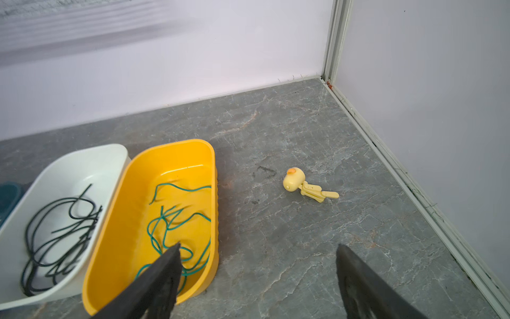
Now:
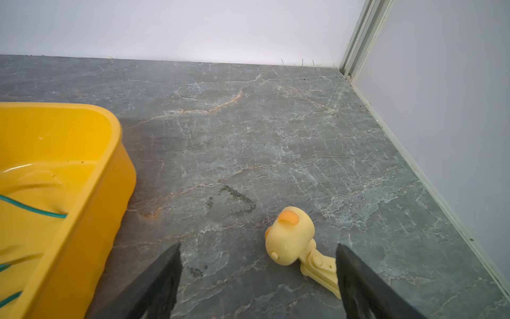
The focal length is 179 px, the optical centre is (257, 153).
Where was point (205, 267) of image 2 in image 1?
[258, 200]
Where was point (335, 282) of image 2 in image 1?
[317, 194]
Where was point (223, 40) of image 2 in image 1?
[237, 77]
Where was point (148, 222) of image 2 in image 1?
[228, 188]
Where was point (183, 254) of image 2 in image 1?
[247, 197]
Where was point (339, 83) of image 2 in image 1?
[319, 89]
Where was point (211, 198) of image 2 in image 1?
[254, 173]
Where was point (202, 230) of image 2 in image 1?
[253, 187]
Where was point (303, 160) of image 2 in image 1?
[299, 145]
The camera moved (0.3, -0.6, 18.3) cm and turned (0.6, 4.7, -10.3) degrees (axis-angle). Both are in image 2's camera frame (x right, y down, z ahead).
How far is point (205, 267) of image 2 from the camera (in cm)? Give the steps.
Match in image 1: (258, 200)
Lens distortion: small, but non-square pixels can throw off triangulation
Depth by eye ~ 14.8 cm
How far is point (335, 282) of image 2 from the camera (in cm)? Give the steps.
Match in image 1: (317, 194)
Lens distortion: small, but non-square pixels can throw off triangulation
Depth by eye ~ 13.2 cm
